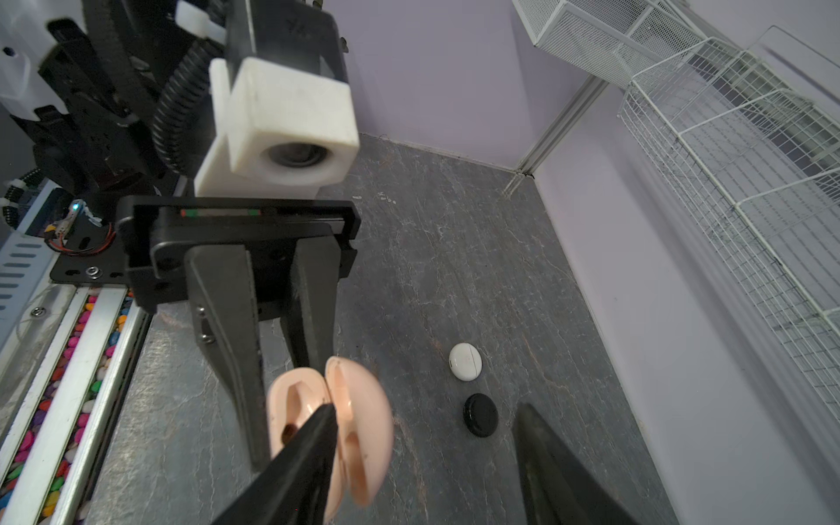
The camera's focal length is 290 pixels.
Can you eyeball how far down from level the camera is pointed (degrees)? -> 51 deg
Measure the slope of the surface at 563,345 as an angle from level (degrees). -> 0 deg
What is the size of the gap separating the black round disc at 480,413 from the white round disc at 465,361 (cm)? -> 2 cm
